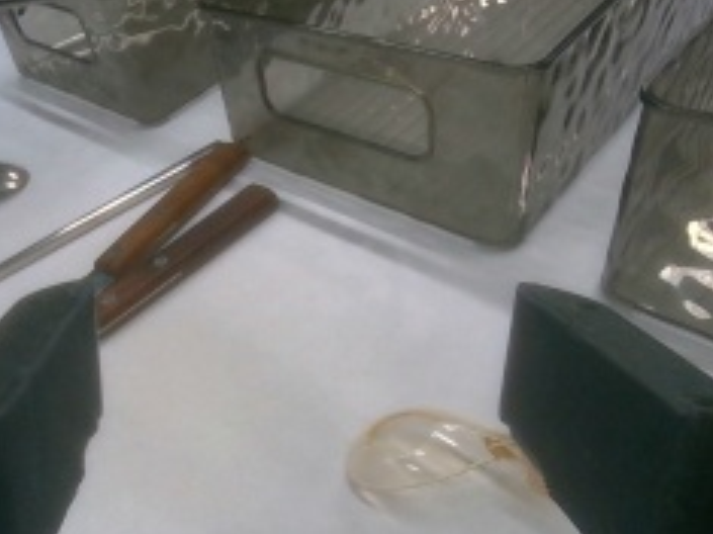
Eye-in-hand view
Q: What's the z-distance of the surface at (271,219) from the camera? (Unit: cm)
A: Around 28.8 cm
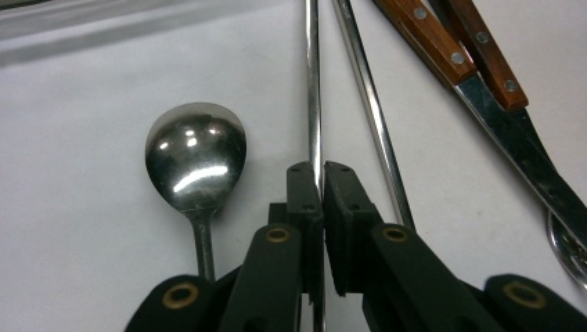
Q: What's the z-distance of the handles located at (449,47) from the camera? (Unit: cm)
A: Around 13.5 cm
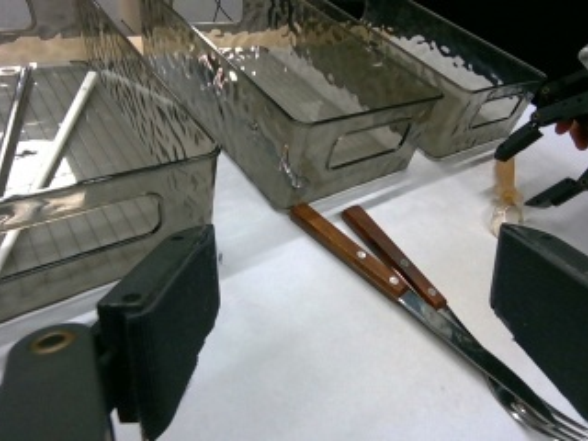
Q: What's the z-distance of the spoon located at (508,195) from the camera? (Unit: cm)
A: Around 34.6 cm
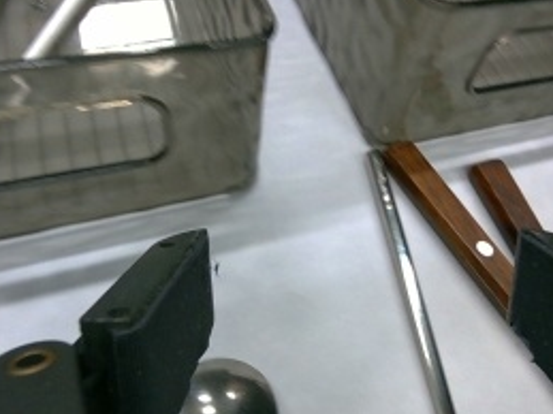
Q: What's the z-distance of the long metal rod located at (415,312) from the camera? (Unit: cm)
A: Around 17.1 cm
